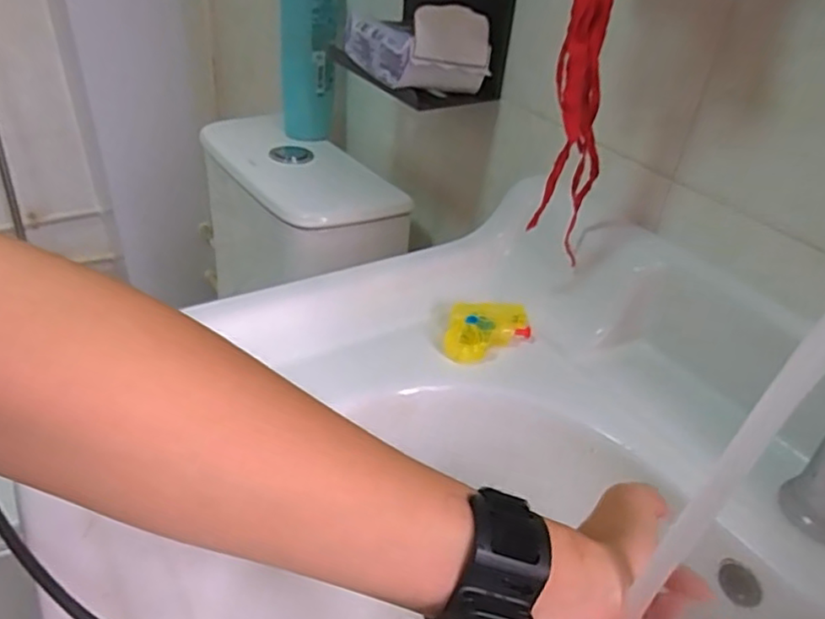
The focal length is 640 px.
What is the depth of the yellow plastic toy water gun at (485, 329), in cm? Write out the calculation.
Edge pixels: (443, 333), (531, 333)
Real size ≈ 7.2 cm
Size in pixels = 531 − 443 = 88 px
Distance = focal length × real size / size in pixels = 640 × 7.2 / 88 = 52.4 cm
